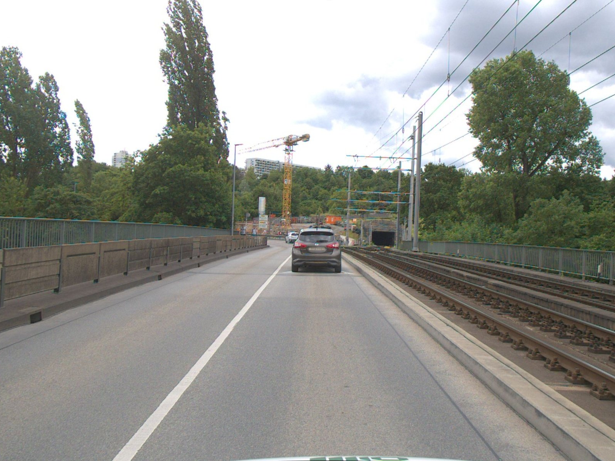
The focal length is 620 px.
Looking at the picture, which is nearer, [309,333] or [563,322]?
[309,333]

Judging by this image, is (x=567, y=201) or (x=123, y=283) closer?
(x=123, y=283)

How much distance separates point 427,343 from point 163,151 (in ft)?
162

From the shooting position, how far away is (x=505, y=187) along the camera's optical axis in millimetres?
76976

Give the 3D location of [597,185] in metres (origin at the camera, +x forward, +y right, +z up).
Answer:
(73.73, 34.91, 5.12)

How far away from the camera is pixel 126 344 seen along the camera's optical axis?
799cm

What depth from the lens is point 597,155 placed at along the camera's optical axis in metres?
78.8

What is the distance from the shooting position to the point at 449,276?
66.0 feet

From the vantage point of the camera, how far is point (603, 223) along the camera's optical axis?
64.6 m

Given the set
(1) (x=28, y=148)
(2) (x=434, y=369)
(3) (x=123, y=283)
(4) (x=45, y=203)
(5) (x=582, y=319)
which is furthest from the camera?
(1) (x=28, y=148)

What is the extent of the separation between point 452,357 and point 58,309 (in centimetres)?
658

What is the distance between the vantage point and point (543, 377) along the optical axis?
6.64m

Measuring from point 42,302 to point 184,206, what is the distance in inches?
1800

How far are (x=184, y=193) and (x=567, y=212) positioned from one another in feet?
124

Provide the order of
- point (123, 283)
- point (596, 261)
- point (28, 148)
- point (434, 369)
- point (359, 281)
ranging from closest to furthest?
point (434, 369) → point (123, 283) → point (359, 281) → point (596, 261) → point (28, 148)

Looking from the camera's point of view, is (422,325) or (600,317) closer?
(422,325)

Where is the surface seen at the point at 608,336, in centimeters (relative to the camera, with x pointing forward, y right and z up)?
(909, 446, -150)

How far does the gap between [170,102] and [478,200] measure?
39.2m

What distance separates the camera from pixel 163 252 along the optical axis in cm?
1907

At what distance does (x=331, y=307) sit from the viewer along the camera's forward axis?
12009mm

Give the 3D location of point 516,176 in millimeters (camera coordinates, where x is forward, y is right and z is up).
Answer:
(76695, 26112, 6374)

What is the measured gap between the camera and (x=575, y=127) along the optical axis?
72929 mm

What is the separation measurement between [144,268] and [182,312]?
7.21 m
